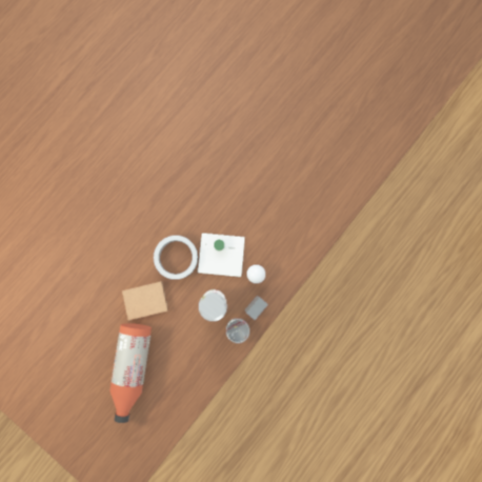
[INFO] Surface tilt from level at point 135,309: 0°
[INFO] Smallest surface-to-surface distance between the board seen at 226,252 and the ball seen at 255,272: 0.6in
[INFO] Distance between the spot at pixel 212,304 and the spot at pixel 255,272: 5.7in
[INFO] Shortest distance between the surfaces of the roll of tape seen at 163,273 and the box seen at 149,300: 0.6in
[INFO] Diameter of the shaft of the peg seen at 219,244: 1.0in
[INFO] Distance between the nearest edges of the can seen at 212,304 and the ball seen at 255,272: 2.6in
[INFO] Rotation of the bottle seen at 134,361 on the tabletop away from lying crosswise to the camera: 83°
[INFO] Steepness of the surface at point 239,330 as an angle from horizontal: 1°
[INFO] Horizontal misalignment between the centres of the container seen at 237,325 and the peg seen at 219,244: 7.5in
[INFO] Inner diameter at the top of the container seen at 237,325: 1.8in
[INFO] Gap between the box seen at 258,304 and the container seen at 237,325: 0.7in
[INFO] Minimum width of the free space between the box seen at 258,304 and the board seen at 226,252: 2.2in
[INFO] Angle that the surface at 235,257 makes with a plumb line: 90°
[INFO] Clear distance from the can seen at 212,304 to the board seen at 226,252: 1.4in
